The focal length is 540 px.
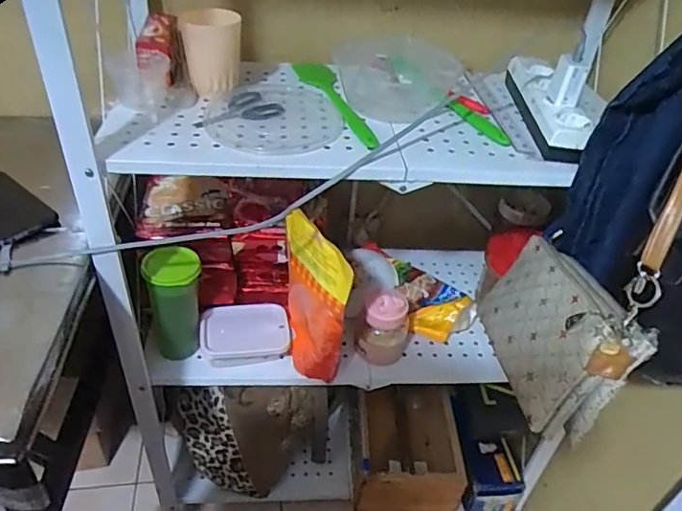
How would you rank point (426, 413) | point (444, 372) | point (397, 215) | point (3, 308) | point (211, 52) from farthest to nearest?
point (426, 413) → point (397, 215) → point (444, 372) → point (211, 52) → point (3, 308)

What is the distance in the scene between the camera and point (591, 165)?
60.8cm

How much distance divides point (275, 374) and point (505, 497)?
509 millimetres

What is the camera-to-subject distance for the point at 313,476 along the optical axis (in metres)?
1.081

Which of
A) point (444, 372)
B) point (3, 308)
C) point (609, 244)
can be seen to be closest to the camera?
point (3, 308)

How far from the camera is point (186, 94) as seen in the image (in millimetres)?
714

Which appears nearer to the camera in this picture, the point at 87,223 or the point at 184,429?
the point at 87,223

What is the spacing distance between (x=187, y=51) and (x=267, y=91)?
122 millimetres

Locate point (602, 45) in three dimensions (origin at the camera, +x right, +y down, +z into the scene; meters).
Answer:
(0.398, -0.321, 0.834)

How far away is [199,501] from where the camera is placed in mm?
1016

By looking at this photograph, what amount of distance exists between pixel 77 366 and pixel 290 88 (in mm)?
603

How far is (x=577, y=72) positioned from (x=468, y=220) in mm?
435

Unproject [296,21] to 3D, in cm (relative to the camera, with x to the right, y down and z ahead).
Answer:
(-7.0, -36.5, 83.9)

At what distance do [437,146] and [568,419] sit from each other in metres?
0.328

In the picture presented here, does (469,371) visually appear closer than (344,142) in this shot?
No

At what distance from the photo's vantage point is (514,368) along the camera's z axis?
57.6 centimetres

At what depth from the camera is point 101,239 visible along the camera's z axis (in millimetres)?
613

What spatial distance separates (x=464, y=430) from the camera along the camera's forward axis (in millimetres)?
1080

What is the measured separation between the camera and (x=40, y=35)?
17.89 inches

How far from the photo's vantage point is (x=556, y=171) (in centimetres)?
62.0

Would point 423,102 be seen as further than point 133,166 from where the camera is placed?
Yes

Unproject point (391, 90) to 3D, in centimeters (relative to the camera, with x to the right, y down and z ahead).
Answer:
(6.3, -20.9, 68.3)

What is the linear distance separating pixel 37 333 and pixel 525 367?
0.491 metres
